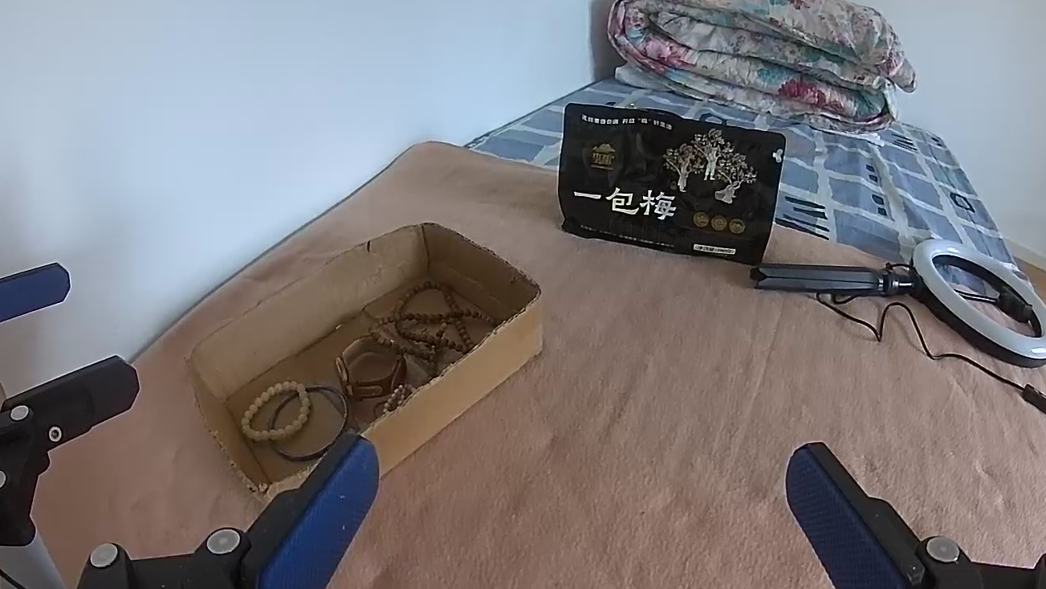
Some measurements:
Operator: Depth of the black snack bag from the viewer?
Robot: The depth is 51.2 cm.
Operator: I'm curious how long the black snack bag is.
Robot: around 23.6 cm
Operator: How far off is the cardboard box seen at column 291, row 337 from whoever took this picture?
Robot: About 38.1 cm.
